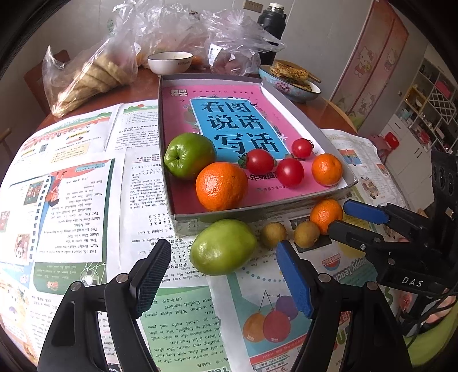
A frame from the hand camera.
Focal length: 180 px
Euclidean distance the green fruit at x=223, y=247 to the green apple at x=188, y=154	0.076 metres
the green fruit width, estimated	0.049 metres
range the grey tray at x=183, y=226 to the white bowl at x=170, y=61	0.374 metres
